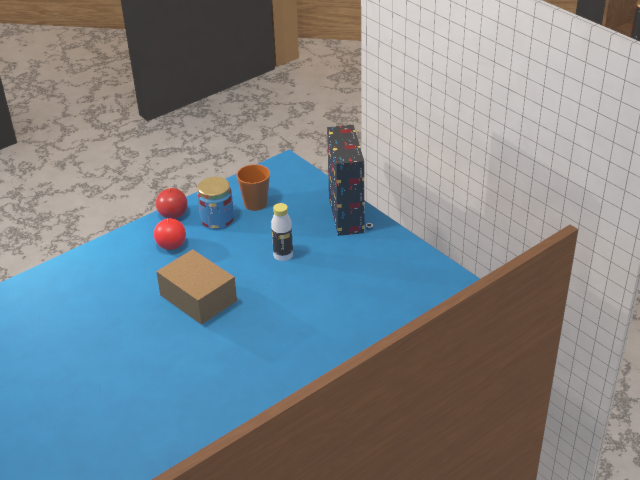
The bottle at pixel column 282, row 233 lies at roughly 218cm from the camera.
The box at pixel column 346, row 179 lies at roughly 220cm from the camera.
The cup at pixel column 254, row 186 lies at roughly 232cm from the camera.
Pixel column 196, row 414 lies at roughly 189cm from the camera.
Pixel column 335, row 340 lies at roughly 203cm from the camera.
Pixel column 609, row 48 lies at roughly 196cm from the camera.
Between pixel column 306, row 460 and pixel column 358, row 85, the more distant from the lens is pixel column 358, row 85.
